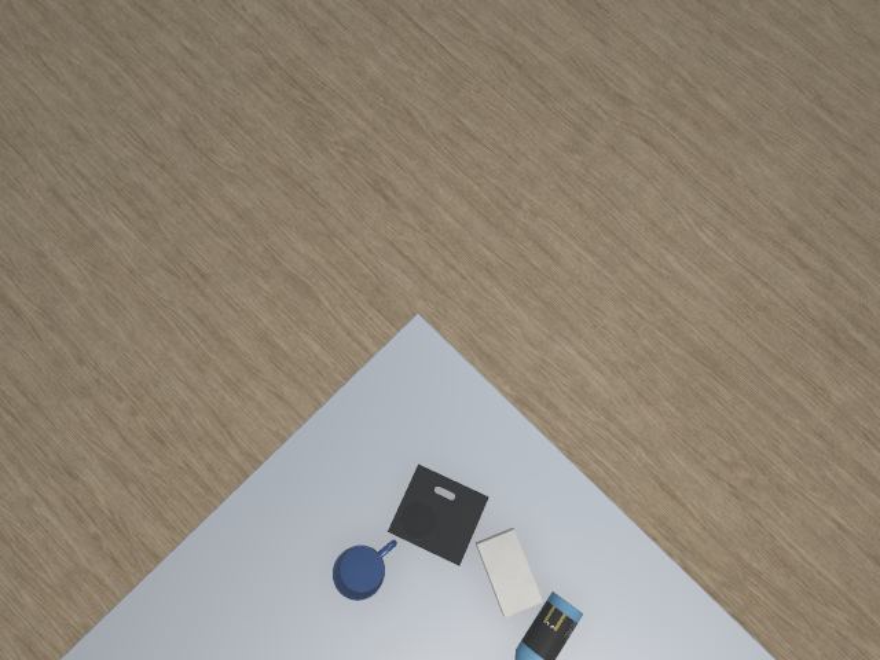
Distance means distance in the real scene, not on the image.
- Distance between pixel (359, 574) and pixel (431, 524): 5 inches
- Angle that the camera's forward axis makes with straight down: 13 degrees
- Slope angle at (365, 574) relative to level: 0 degrees
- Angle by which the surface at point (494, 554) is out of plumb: 90 degrees
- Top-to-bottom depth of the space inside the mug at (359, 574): 2 inches
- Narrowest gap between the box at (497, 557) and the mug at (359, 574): 5 inches
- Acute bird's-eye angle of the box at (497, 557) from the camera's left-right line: 69 degrees
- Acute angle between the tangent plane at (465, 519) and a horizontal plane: 0 degrees
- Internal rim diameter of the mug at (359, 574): 3 inches
